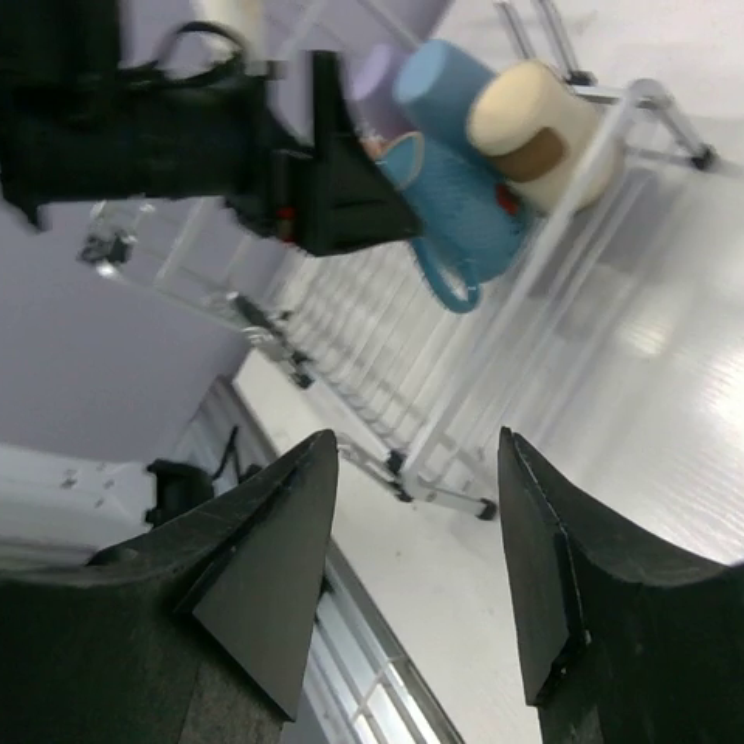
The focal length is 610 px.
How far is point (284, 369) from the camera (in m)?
0.574
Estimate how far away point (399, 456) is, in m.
0.433
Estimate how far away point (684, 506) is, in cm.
35.8
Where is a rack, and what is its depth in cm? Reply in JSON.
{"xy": [430, 378], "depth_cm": 54.2}
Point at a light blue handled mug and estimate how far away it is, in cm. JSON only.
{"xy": [478, 223], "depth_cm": 42.7}
